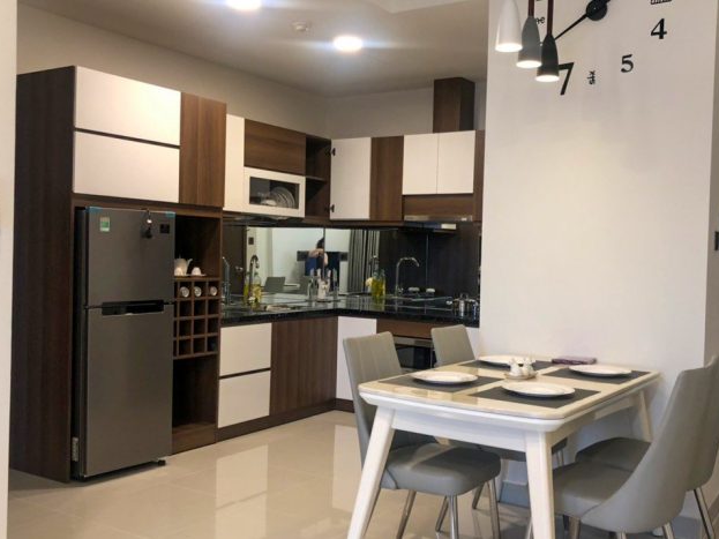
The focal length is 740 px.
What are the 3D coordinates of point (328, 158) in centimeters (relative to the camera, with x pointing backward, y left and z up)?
(-601, 25, 90)

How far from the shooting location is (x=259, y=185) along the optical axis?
5223 millimetres

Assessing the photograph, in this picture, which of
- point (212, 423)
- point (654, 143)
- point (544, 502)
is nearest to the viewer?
point (544, 502)

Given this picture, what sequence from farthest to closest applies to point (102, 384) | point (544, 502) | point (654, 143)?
point (102, 384) → point (654, 143) → point (544, 502)

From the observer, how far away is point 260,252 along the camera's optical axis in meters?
5.66

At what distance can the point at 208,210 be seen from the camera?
15.0 feet

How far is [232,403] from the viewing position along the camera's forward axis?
15.6 feet

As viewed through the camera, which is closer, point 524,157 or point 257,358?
point 524,157

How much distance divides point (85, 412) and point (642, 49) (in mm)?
3240

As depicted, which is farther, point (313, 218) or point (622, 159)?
point (313, 218)

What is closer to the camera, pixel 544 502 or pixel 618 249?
pixel 544 502

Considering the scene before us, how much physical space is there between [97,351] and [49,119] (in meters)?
1.23

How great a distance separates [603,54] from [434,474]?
211cm

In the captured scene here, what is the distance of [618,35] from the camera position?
339 cm

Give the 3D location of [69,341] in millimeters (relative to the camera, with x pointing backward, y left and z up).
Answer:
(-3802, 1473, -364)

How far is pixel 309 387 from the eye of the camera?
5384 millimetres

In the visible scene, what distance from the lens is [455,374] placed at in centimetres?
286

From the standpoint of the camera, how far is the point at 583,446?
3.51 m

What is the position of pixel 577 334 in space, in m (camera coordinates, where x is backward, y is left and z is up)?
(-3.52, -1.05, -0.31)

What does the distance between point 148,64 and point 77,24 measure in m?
0.57

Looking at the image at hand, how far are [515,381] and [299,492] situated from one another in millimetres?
1465

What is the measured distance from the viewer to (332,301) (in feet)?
19.7

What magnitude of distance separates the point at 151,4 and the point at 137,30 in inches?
23.8
